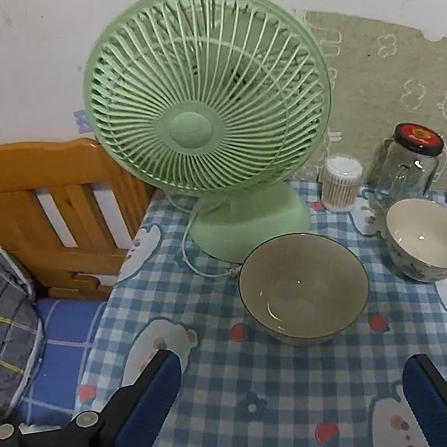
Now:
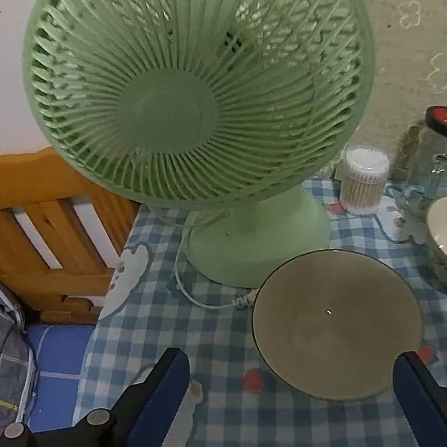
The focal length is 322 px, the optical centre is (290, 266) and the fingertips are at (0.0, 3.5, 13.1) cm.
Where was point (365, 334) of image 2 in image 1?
[327, 301]
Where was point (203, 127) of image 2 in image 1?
[213, 138]
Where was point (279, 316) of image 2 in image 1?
[259, 283]
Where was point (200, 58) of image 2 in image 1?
[214, 88]
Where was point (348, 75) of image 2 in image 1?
[314, 106]
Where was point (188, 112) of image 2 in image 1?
[203, 127]
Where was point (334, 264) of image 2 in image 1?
[305, 245]
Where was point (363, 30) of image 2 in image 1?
[323, 76]
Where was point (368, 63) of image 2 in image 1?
[327, 99]
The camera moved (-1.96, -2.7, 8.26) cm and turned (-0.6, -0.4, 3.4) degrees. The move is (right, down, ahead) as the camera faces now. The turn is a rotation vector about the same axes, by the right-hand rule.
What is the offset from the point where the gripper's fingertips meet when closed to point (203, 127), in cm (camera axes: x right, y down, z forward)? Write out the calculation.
Same point in image 1: (213, 138)
Lens distortion: too large to triangulate
Depth ≈ 14.9 cm
Right of the camera ≈ -4.4 cm
Down from the camera ≈ -7.1 cm
From the fingertips = (right, down, depth) - fingertips = (-4.4, -7.1, 14.9) - (0.0, 3.5, 13.1) = (-4.4, -10.6, 1.8) cm
Between the fingers? no
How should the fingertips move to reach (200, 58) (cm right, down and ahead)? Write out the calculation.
Same point in image 1: (214, 88)
Lens distortion: too large to triangulate
Depth ≈ 11.8 cm
Right of the camera ≈ -4.0 cm
Down from the camera ≈ -9.3 cm
From the fingertips = (right, down, depth) - fingertips = (-4.0, -9.3, 11.8) - (0.0, 3.5, 13.1) = (-4.0, -12.8, -1.3) cm
Between the fingers? no
